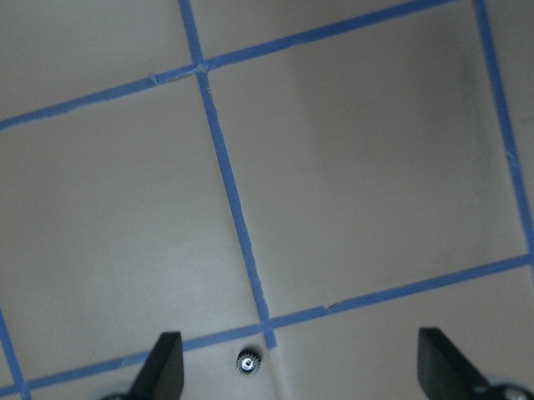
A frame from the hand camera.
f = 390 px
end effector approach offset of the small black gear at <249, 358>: 18.8 cm.
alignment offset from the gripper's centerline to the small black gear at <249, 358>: Left: 3.2 cm, down: 10.9 cm.
